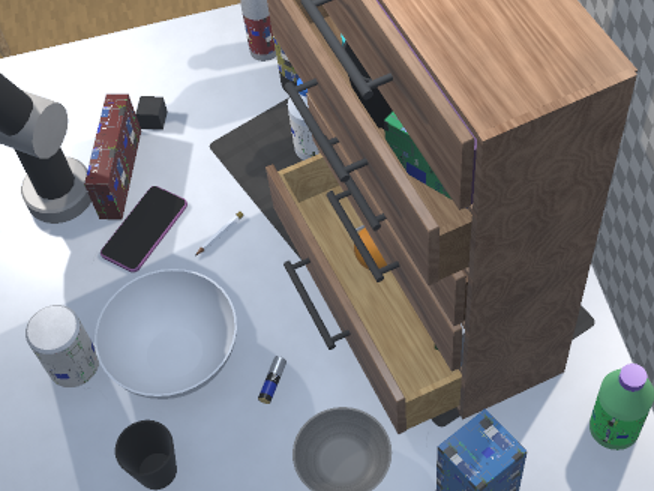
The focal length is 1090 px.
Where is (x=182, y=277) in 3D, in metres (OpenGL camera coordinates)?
(-0.202, -0.044, -1.516)

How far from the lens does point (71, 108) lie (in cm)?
177.8

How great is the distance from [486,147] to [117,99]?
2.792 ft

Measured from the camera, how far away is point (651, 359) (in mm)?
1935

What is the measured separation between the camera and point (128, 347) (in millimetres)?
1510

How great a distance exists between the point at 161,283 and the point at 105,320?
9.5 centimetres

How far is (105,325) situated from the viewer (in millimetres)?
1488

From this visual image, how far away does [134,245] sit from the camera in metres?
1.611

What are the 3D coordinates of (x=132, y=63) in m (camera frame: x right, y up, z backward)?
(-0.324, 0.303, -1.821)

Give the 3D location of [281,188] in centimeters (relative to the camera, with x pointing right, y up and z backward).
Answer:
(-6.4, 7.9, -151.7)

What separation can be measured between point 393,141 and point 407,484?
46.5 centimetres

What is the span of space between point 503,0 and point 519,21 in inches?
1.20

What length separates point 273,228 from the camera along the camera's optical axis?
63.71 inches

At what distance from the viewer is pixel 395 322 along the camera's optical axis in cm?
150.3

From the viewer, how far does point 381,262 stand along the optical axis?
1.508 meters

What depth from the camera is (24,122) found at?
4.856 feet
